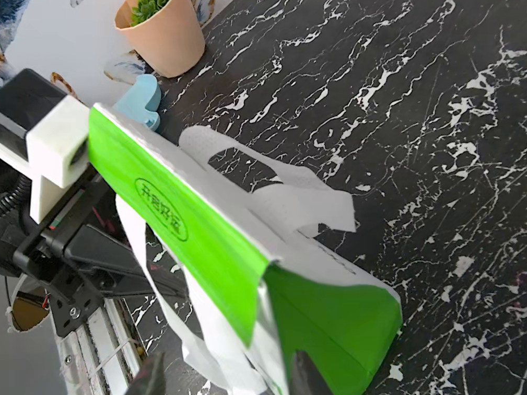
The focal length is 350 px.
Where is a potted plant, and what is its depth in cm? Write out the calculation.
Pixel: (157, 18)
Edge pixels: (136, 51), (192, 5)
Apparent size = sqrt((192 - 136)**2 + (51 - 5)**2) = 72 px
Physical size ~ 11.8 cm
Depth = focal length * physical size / apparent size = 350 * 11.8 / 72 = 57.4 cm
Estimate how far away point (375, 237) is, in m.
0.346
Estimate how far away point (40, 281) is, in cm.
23.6
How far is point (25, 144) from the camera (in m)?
0.154
